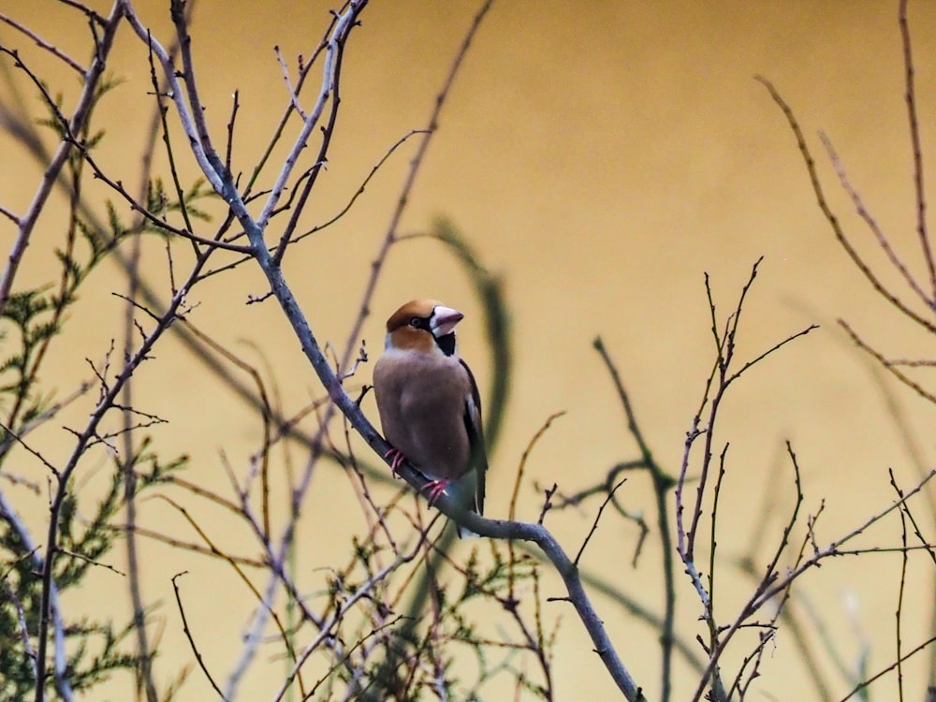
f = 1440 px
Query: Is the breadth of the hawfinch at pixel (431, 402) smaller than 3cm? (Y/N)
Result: N
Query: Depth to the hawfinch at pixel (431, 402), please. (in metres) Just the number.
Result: 0.882
